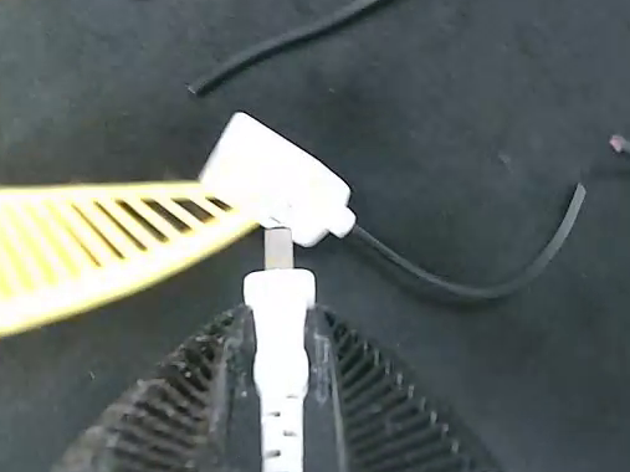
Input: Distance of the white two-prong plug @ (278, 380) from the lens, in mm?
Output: 108mm
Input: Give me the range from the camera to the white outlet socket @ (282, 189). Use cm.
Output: 21cm
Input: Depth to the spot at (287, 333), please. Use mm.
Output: 109mm
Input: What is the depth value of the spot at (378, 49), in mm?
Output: 222mm
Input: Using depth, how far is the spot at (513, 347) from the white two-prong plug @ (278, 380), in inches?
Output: 7in
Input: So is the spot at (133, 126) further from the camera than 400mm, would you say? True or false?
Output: False
